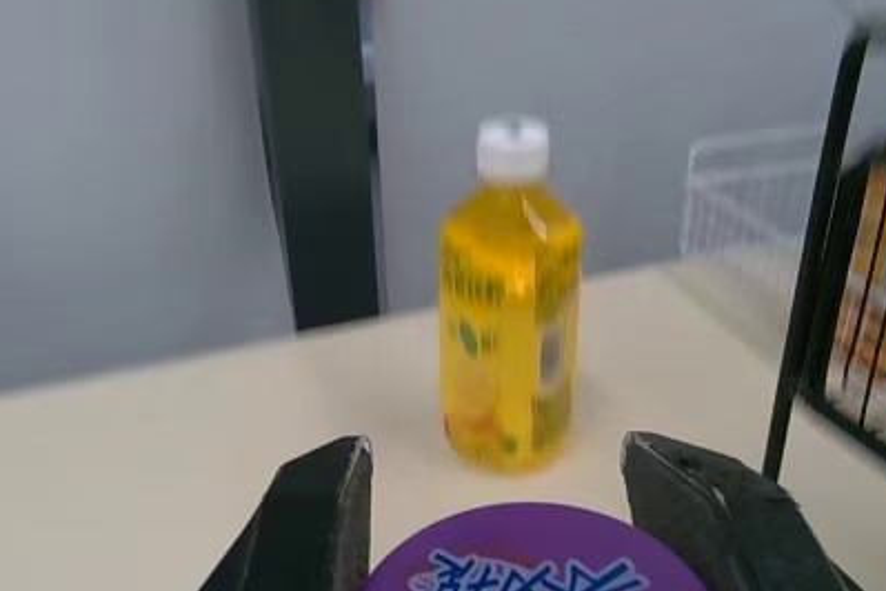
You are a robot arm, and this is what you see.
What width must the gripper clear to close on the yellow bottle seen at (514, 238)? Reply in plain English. I'd put it at 2.3 inches.
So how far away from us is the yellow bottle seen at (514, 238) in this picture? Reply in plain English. Maybe 14.2 inches.
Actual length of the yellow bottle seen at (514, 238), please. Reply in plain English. Roughly 6.2 inches at its longest.
